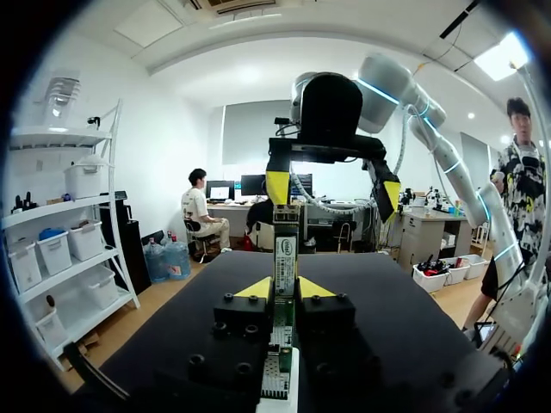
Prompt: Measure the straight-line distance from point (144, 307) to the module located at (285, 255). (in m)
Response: 1.77m

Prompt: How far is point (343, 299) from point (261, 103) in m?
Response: 3.46m

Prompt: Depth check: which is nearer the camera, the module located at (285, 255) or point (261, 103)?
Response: the module located at (285, 255)

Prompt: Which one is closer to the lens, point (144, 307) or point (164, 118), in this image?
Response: point (144, 307)

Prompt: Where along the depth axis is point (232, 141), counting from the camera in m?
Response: 3.04m

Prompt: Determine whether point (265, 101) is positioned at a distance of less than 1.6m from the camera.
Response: no

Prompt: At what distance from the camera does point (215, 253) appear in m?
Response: 2.31m

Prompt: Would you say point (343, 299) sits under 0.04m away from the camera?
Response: no

